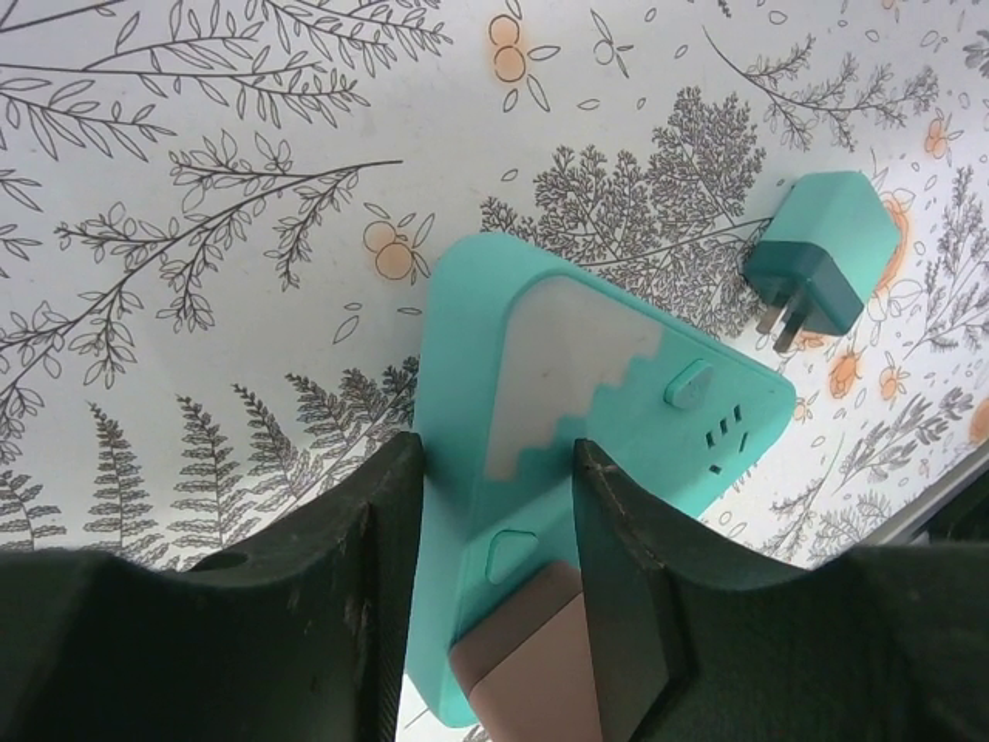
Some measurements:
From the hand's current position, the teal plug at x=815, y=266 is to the right.
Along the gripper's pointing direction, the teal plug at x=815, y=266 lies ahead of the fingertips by 3 in.
